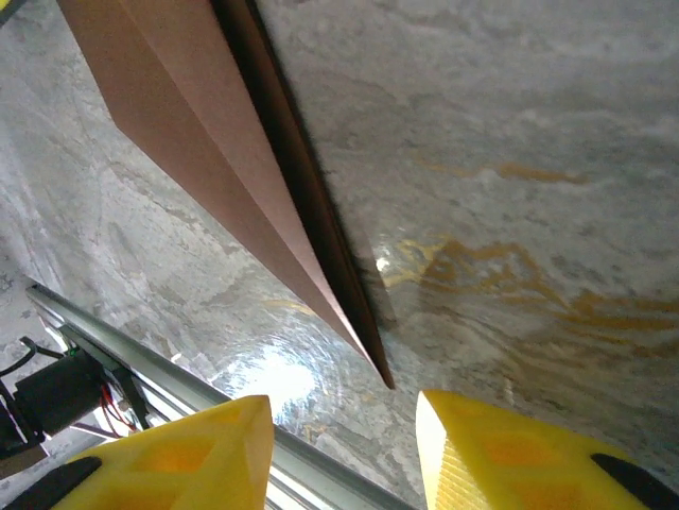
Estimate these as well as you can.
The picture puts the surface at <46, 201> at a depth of 28 cm.
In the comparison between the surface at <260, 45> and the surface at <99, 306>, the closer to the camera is the surface at <260, 45>.
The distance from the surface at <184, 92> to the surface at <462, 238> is 8 cm.
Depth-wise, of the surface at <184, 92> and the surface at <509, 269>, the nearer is the surface at <509, 269>.
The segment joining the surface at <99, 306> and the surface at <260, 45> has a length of 29 cm.
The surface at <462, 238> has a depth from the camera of 7 cm.
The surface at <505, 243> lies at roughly 7 cm from the camera.
